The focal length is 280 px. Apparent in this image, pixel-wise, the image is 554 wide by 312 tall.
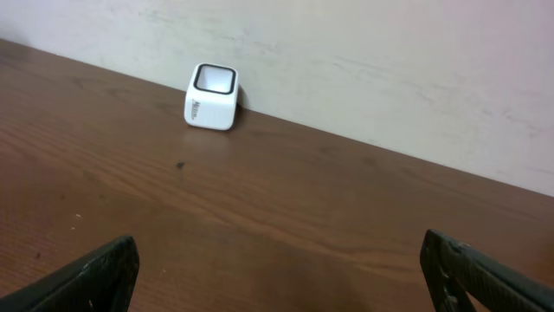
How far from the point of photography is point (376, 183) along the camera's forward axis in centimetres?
47.6

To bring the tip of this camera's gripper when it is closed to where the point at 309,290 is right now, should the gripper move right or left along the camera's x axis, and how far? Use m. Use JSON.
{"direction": "right", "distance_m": 0.035}

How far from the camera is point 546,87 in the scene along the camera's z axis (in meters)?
0.494

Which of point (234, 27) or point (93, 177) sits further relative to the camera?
point (234, 27)

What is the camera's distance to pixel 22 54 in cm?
63.0

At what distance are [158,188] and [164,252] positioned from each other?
0.101 m

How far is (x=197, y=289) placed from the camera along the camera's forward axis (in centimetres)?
25.4

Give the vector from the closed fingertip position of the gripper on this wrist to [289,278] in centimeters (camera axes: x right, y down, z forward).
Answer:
(1.6, 9.0, 18.9)

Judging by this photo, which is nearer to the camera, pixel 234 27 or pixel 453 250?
pixel 453 250

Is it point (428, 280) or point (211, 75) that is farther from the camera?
point (211, 75)

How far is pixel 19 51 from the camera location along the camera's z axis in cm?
64.1

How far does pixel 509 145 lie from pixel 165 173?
636 millimetres

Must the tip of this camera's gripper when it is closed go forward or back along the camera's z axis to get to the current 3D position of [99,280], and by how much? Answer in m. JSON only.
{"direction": "back", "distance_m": 0.019}

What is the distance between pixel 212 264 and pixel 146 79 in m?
0.527

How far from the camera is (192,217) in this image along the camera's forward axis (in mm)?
326

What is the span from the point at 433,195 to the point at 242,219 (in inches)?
13.54

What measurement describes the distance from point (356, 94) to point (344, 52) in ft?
0.278

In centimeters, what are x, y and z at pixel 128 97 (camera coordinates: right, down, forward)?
(-29.1, -11.4, 55.8)

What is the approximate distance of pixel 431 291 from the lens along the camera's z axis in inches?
3.42

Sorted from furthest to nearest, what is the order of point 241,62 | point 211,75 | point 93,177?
point 241,62 > point 211,75 > point 93,177

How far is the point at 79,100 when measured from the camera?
1.659 feet

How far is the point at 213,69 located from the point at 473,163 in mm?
563

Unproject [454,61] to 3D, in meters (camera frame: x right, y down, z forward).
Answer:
(0.326, -0.168, 0.505)

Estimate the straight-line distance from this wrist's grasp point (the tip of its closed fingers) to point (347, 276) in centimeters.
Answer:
24.1

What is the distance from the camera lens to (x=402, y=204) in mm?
440

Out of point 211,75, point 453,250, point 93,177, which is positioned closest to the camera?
point 453,250

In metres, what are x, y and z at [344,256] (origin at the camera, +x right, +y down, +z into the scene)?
(0.082, 0.118, 0.324)
